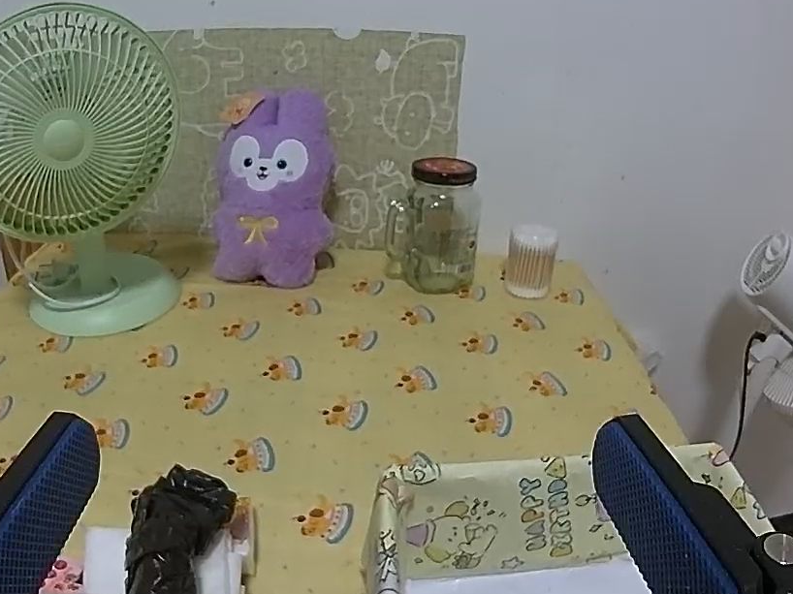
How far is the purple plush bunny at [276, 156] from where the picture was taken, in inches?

25.8 in.

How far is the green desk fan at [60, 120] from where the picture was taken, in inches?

17.3 in.

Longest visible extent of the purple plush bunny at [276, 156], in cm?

22.4 cm.

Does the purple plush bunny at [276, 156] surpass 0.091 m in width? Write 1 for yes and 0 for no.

1

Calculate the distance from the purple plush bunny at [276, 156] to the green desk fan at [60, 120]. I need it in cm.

26.6 cm.

